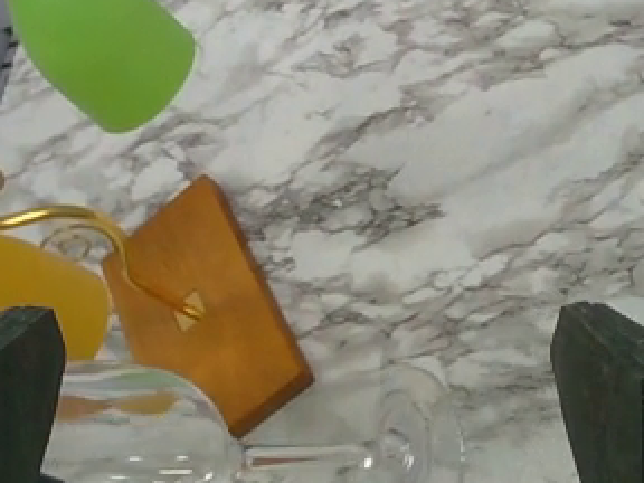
lens-to-surface at (23,155) distance (centimetres): 91
sensor-to-surface at (595,365) distance (centimetres): 13
the surface at (74,470) depth from viewpoint (centimetres): 27
distance from camera to the surface at (184,285) (centimetres): 69
the surface at (624,305) depth (centimetres): 52
